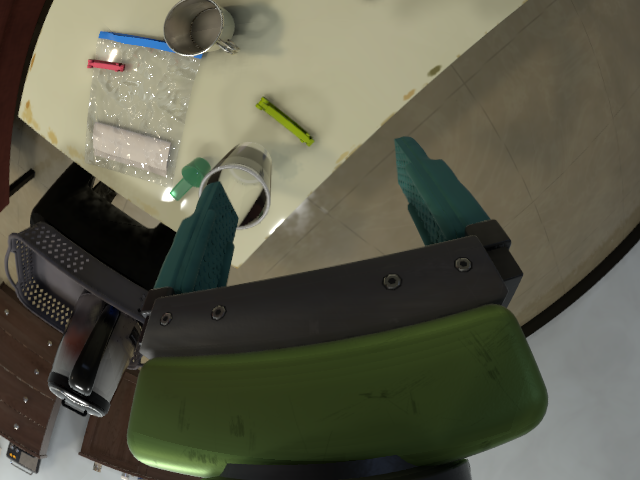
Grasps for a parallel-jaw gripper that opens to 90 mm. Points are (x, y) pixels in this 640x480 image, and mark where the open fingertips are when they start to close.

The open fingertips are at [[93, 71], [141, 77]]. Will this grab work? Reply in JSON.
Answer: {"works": false, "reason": "slips"}

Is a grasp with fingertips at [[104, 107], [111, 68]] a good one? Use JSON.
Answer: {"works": false, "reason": "finger_hits_object"}

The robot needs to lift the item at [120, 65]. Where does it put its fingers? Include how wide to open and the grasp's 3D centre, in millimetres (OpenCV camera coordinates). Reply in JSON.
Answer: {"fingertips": [[106, 76], [110, 53]], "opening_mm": 34, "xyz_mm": [-281, -232, 247]}

